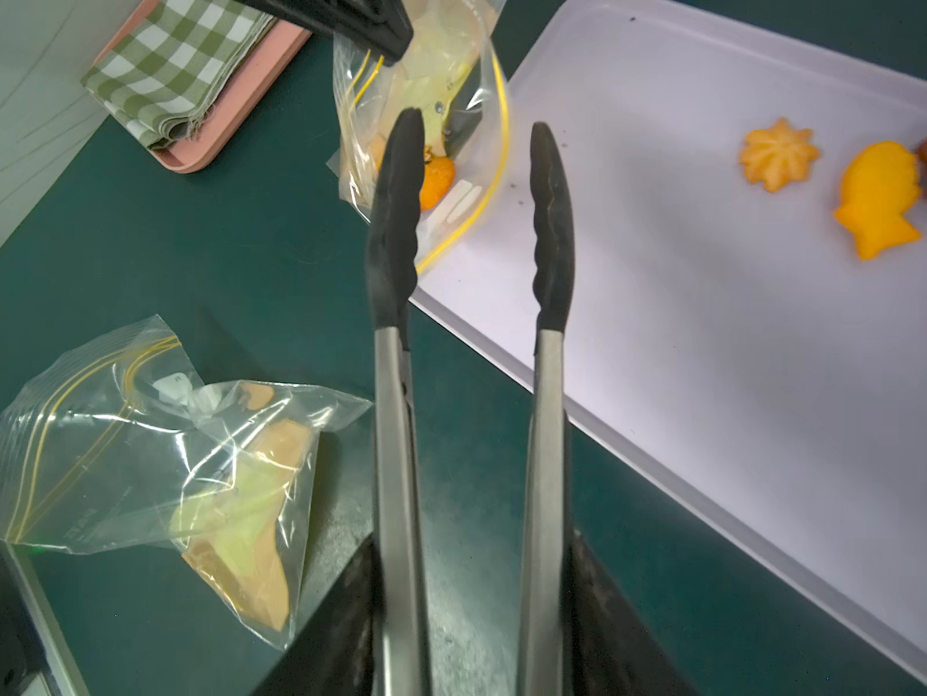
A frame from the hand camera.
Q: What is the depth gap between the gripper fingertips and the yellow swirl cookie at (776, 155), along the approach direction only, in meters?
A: 0.20 meters.
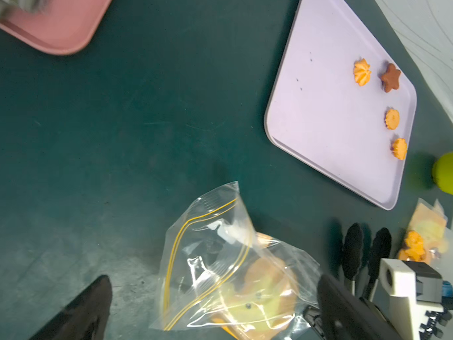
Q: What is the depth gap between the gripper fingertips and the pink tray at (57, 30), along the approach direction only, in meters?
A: 0.17 meters.
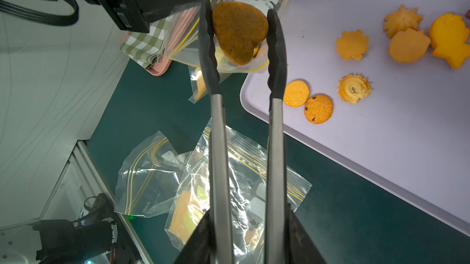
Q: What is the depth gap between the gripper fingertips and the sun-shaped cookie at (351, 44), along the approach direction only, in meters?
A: 0.22 meters.
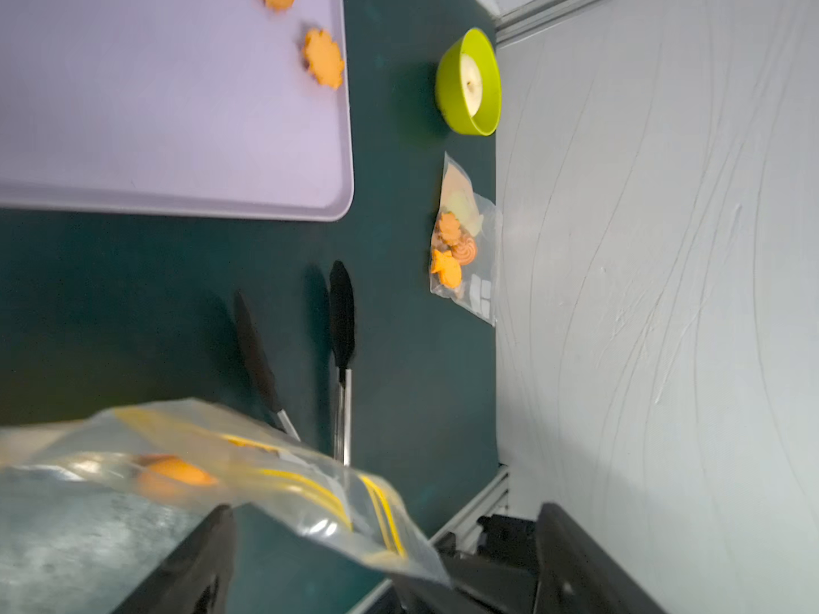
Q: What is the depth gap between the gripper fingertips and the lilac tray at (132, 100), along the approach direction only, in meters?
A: 0.20 meters.
